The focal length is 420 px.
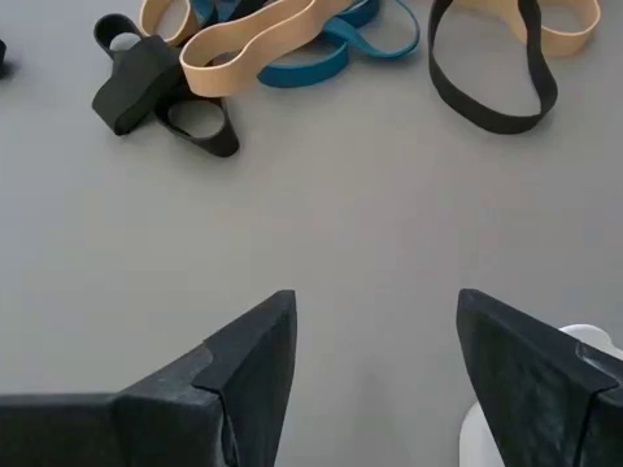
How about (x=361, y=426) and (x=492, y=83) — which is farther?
(x=492, y=83)

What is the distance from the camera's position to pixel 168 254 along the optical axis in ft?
0.671

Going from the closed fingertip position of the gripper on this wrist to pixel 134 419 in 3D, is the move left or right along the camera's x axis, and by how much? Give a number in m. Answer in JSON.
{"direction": "left", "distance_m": 0.033}

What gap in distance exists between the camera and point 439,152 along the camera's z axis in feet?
0.712

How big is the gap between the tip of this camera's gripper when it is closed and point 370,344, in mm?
76

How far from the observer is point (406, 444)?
161mm

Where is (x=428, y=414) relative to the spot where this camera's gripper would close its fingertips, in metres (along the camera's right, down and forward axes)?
(0.030, 0.053, 0.057)

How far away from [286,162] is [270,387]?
6.13 inches

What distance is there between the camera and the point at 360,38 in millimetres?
241

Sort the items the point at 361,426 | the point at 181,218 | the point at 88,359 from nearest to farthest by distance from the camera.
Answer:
the point at 361,426, the point at 88,359, the point at 181,218

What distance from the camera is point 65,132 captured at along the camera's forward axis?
9.50 inches

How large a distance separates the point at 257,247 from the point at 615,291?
0.165 metres

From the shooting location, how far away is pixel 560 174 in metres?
0.206

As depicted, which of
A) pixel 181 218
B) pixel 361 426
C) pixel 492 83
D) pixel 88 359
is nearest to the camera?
pixel 361 426

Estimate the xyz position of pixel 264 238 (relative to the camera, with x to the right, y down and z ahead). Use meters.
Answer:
(-0.022, 0.002, 0.204)

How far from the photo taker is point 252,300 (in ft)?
0.629

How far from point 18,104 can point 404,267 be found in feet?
0.784

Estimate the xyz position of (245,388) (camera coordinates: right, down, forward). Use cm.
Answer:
(-1.0, 2.5, 6.8)

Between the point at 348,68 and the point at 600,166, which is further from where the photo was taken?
the point at 348,68

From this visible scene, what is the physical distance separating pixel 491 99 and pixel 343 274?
5.20 inches

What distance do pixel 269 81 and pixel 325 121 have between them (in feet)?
0.137

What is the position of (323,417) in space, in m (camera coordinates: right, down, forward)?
(0.005, 0.074, 0.168)

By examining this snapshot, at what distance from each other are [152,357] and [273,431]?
0.118 m

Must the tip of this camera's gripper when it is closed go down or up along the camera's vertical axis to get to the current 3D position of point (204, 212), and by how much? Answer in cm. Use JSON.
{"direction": "up", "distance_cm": 3.1}

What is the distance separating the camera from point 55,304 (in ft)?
0.652

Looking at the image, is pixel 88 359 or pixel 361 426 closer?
pixel 361 426

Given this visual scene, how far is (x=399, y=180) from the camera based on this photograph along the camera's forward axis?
8.33 inches
